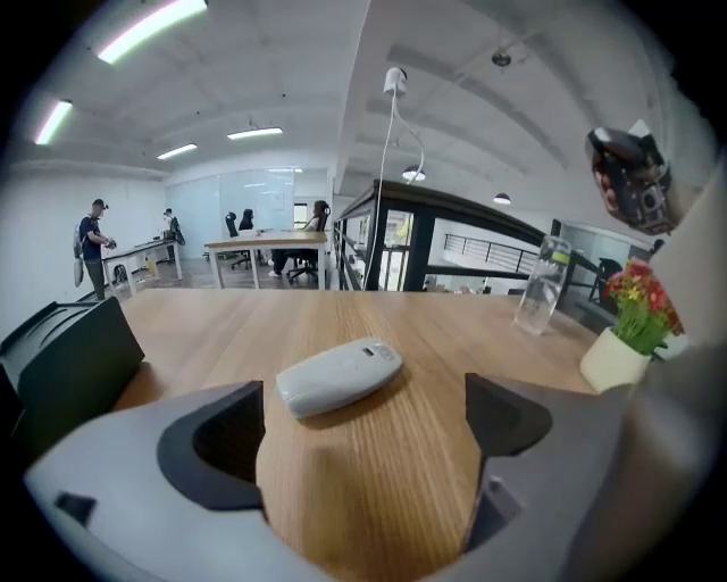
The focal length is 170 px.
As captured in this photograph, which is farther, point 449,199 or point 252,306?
point 449,199

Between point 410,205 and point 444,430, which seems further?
point 410,205

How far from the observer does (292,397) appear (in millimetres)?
113

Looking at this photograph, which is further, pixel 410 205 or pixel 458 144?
pixel 458 144

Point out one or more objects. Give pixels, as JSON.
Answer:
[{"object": "remote", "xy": [340, 376]}, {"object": "box", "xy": [68, 365]}]

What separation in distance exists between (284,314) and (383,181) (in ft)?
1.31

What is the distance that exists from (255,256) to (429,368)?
237.5 centimetres

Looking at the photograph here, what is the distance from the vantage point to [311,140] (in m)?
3.57

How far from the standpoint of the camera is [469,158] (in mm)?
3904

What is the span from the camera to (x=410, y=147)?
4.00m

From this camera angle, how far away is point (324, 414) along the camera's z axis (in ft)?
0.41

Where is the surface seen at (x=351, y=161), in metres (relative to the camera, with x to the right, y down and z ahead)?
(-0.483, -4.660, 5.150)

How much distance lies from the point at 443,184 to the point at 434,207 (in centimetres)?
764.6

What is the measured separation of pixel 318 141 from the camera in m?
3.63

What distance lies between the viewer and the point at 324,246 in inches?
51.87

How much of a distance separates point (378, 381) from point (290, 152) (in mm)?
5630

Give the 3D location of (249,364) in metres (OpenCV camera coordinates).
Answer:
(-0.128, 0.078, 0.161)

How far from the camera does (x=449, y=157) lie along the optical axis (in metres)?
4.15
